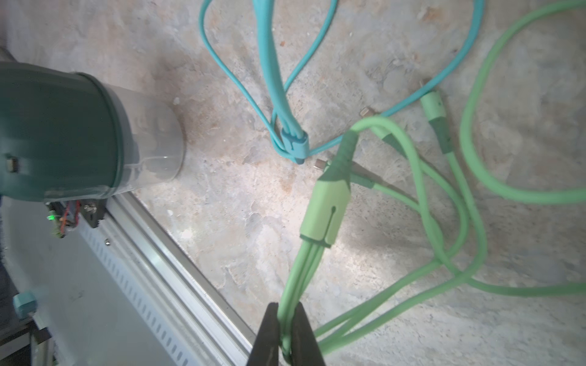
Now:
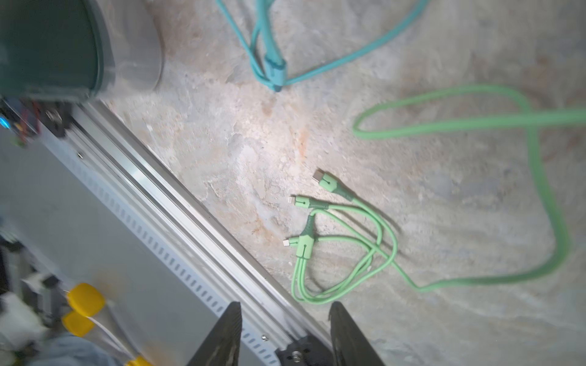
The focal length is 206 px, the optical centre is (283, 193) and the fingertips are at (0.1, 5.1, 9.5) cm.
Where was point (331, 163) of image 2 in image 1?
[370, 242]
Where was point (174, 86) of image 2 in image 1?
[193, 171]
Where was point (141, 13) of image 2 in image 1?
[168, 114]
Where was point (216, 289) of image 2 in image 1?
out of view
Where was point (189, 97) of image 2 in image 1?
[208, 180]
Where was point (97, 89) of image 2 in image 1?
[116, 185]
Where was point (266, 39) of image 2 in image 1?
[283, 115]
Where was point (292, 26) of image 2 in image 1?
[306, 104]
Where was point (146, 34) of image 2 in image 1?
[172, 131]
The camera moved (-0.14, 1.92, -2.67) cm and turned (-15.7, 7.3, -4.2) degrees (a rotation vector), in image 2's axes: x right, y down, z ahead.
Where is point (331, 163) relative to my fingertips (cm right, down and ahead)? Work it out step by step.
In image 1: (370, 242)
Lens distortion: small, but non-square pixels can throw off triangulation
Depth ~ 18.2 cm
Right of the camera ~ 4.2 cm
Down from the camera ~ -2.5 cm
Offset = (right, down, depth) - fingertips = (4.2, -2.5, 18.2) - (0.1, 5.1, 9.5) = (4.1, -7.6, 8.7) cm
Between the fingers? no
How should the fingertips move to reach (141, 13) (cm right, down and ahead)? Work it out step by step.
In image 1: (168, 114)
Lens distortion: small
Corrected for the turn = (168, 114) rotated by (15.7, -7.3, 4.2) degrees = (115, 15)
Shift in x = 115 - 141 = -26 px
Pixels from centre = 115 - 283 = -168 px
Depth = (focal length * move right - pixels from centre * move ahead) / shift = (206 * (-0.14) - (-168) * (-2.67)) / (-26) = (-28.84 - 448.56) / (-26) = -477.4 / (-26) = 18.4 cm
Right of the camera ~ -12.8 cm
Down from the camera ~ -15.2 cm
Offset = (right, down, depth) - fingertips = (-12.8, -15.2, 18.4) - (0.1, 5.1, 9.5) = (-12.9, -20.3, 8.9) cm
Between the fingers? no
